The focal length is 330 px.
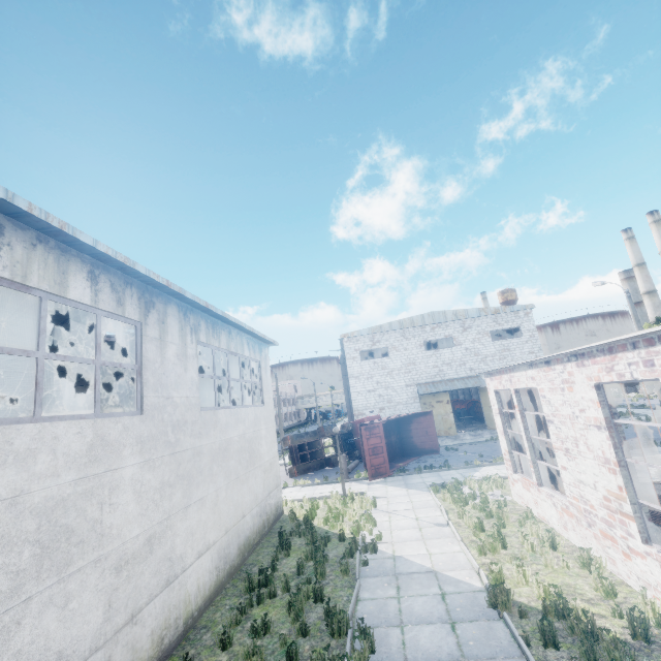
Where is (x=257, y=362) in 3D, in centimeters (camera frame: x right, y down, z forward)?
(-335, 145, 1519)

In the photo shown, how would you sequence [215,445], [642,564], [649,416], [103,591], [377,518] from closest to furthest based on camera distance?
1. [103,591]
2. [642,564]
3. [215,445]
4. [377,518]
5. [649,416]

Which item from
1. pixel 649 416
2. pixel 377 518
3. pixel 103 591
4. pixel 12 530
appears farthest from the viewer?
pixel 649 416

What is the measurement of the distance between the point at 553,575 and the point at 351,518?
7125 mm

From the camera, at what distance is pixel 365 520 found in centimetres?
1184

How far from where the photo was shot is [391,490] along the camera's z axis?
54.7ft

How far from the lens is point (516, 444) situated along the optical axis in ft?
43.2

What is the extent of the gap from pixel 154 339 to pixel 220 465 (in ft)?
15.0

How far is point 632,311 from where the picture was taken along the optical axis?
65.3 feet

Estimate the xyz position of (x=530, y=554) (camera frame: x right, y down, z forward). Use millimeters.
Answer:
(5352, 5989, 8852)

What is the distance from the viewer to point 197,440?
30.0 feet

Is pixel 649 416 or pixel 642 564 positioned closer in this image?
pixel 642 564

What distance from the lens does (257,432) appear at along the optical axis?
13.6m

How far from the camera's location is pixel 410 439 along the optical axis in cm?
2484

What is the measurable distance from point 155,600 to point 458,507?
32.9ft

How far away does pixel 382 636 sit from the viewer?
6551 mm

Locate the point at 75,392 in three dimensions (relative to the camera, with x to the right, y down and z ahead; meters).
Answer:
(-13.61, 3.34, 17.67)

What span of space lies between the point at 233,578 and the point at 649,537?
1019cm

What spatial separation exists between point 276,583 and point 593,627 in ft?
23.7

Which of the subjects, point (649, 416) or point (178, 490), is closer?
point (178, 490)

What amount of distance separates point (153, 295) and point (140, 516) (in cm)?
490

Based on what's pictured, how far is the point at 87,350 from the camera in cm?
1580
